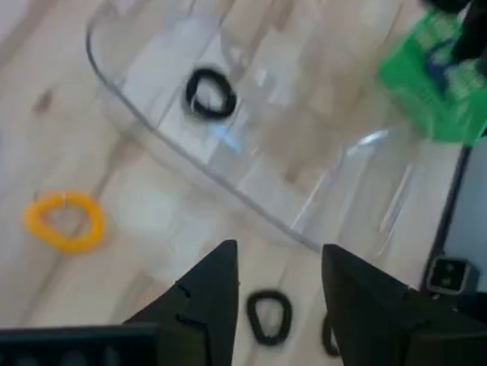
Operator: Which way, rightward or leftward in the camera's view, must the orange keychain at pixel (80, 243) be slid to knock into the black keychain at pixel (205, 74)?
Robot: Rightward.
Operator: After a left-right flip of the image, is the orange keychain at pixel (80, 243) to the left or right of the black keychain at pixel (205, 74)?
Robot: Right.
